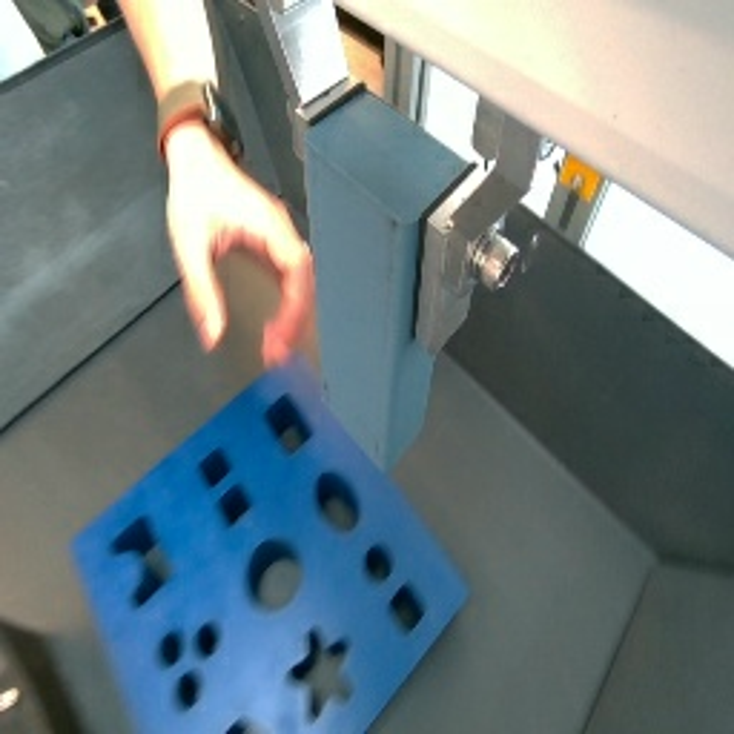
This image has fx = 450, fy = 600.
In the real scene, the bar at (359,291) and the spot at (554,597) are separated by 0.352 m, point to point.
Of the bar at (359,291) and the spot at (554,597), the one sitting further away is the spot at (554,597).
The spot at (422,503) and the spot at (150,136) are 0.423 m apart.
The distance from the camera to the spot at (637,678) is 0.342 m.
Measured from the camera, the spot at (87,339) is 0.483 m away.
